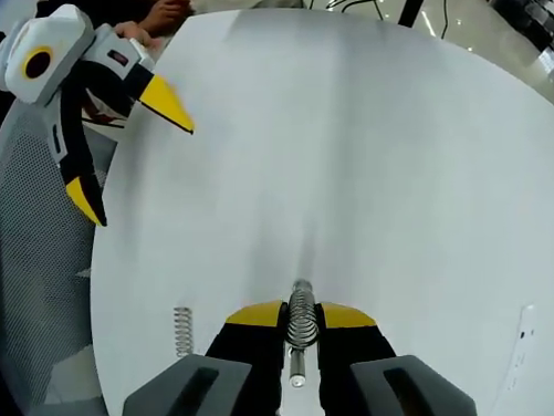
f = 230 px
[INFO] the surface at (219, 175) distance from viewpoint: 23 centimeters
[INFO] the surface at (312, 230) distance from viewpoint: 21 centimeters
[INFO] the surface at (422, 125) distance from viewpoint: 22 centimeters
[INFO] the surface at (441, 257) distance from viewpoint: 19 centimeters
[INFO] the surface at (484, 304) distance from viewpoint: 17 centimeters
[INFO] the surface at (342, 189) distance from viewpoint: 22 centimeters
